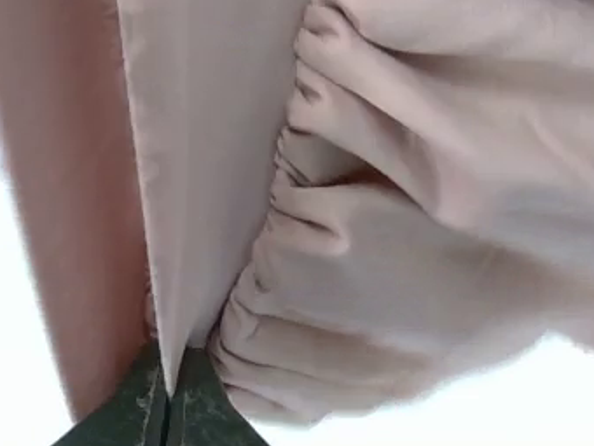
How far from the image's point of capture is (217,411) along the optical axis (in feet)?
0.33

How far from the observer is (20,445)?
1.884 ft

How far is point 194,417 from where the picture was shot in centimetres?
9.7

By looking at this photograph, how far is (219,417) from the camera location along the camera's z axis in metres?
0.10

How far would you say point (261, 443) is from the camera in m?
0.09

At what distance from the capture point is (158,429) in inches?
3.65

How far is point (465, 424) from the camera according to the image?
328mm

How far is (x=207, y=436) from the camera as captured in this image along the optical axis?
8.9 centimetres

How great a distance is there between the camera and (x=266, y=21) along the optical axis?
0.15 m
